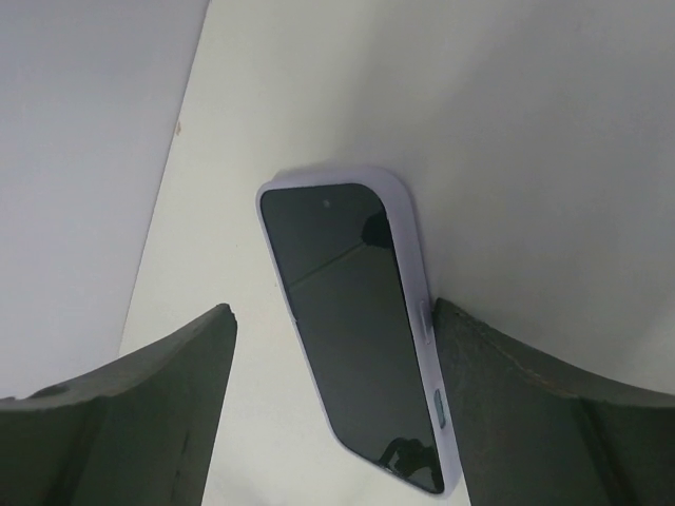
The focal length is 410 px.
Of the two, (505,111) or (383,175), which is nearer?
(505,111)

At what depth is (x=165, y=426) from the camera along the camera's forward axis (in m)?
0.088

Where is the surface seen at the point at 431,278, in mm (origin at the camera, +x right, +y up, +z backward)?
(33, -7, -148)

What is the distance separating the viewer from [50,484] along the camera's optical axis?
0.058 meters

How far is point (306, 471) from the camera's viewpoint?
30.6cm

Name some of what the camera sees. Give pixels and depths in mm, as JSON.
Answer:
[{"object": "phone", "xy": [353, 328], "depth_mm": 173}]

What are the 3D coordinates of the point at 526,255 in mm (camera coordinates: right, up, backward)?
(55, 1, -120)

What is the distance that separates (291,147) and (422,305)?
0.081m

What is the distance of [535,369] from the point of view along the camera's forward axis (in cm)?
8.2

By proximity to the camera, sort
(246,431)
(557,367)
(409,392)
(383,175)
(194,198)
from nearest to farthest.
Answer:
(557,367), (383,175), (409,392), (194,198), (246,431)

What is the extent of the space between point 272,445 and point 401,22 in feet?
1.027

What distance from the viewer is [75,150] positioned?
19.1 centimetres

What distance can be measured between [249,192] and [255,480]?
32.5cm

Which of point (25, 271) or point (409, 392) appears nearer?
point (409, 392)

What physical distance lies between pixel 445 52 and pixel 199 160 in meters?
0.149

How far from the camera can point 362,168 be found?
0.483 feet

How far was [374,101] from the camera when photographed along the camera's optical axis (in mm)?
132

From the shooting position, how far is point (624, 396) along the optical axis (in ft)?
0.200
